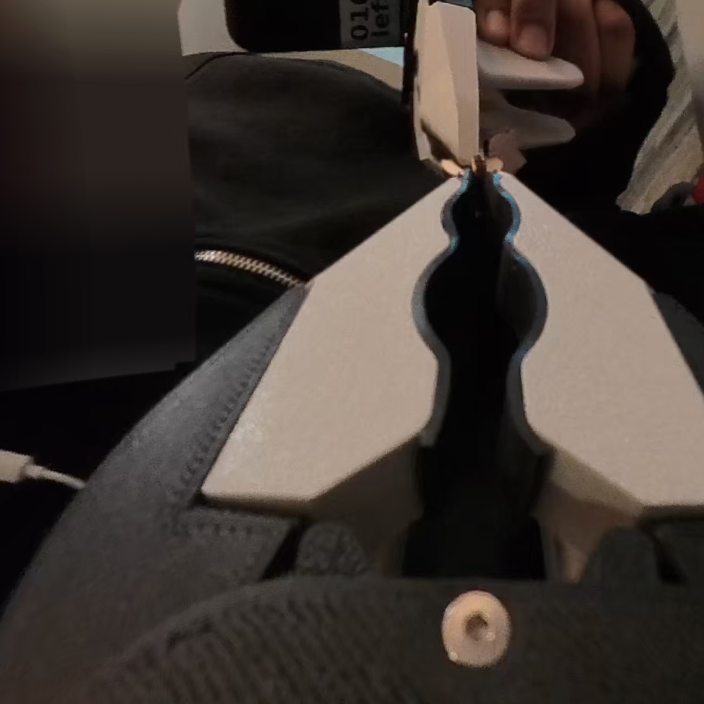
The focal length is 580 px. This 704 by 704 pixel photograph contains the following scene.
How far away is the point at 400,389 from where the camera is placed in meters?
0.080

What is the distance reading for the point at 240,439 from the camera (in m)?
0.079

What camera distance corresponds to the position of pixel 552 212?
10.6cm

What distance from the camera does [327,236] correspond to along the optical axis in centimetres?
31.7

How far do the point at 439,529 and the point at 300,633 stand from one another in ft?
0.603

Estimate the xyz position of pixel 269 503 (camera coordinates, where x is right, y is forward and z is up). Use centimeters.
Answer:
(-0.8, 7.2, -1.5)

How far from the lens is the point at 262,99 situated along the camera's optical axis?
1.235ft

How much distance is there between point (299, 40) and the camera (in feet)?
0.856

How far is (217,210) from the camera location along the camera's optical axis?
0.336m

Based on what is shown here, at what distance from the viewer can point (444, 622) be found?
5.6cm

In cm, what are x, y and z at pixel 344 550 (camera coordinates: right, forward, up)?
(0.0, 6.5, -1.9)

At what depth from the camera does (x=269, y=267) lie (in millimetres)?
298

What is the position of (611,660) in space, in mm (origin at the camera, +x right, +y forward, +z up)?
(22, 51, -25)
